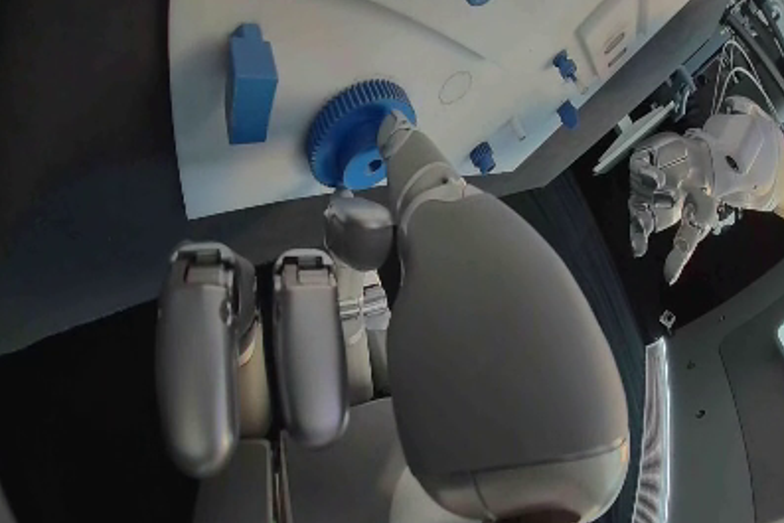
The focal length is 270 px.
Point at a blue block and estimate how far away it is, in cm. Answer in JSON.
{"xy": [249, 85], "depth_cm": 5.7}
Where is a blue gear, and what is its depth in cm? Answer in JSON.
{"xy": [352, 135], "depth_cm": 11.6}
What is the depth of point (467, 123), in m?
0.194
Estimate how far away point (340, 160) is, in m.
0.122
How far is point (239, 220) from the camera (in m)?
0.150
